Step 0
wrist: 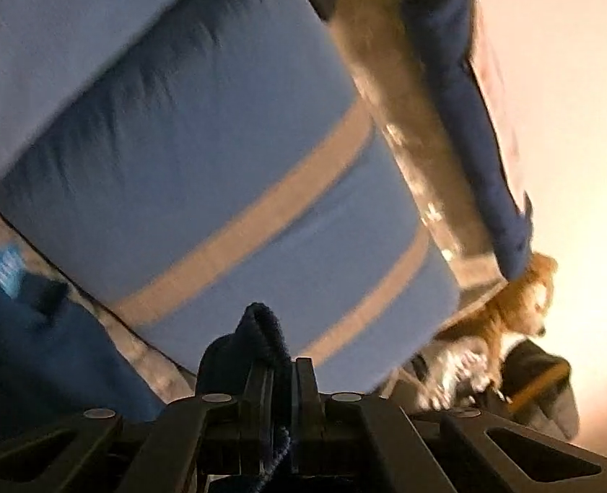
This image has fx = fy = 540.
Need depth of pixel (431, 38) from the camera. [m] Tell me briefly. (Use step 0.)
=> Around 0.51 meters.
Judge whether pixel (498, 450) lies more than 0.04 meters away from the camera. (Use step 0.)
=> Yes
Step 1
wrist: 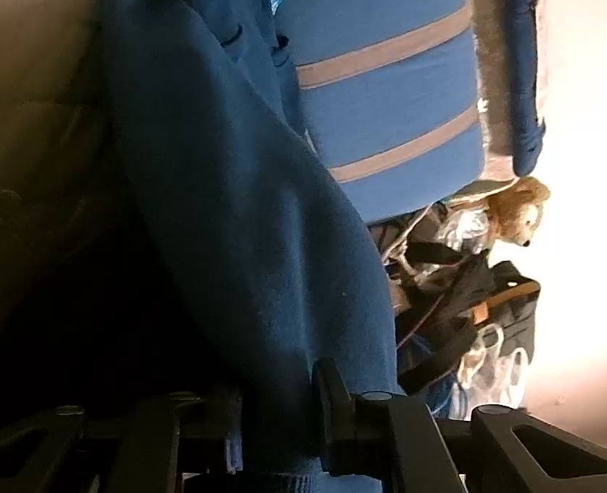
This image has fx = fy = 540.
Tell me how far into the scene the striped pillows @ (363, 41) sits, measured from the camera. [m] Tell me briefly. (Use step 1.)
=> Around 0.75 meters.
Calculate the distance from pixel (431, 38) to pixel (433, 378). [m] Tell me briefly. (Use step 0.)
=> Best guess: 0.52 meters.
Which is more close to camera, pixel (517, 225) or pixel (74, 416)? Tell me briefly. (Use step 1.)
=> I'd say pixel (74, 416).
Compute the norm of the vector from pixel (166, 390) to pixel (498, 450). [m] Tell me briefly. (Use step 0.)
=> Approximately 0.51 meters.
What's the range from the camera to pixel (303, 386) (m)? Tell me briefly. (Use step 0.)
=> The depth is 0.11 meters.
